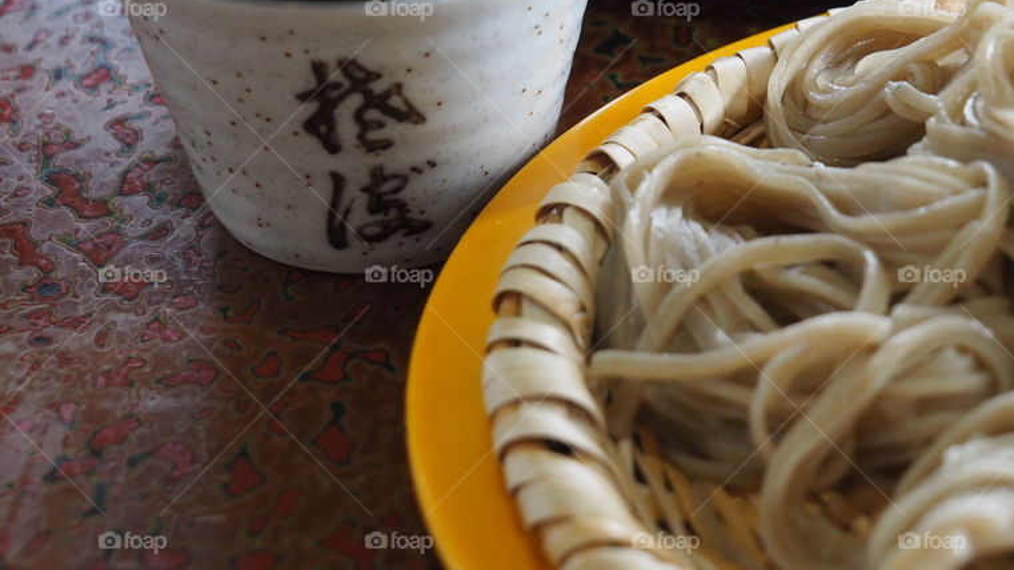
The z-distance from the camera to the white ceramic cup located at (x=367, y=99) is 293 millimetres.
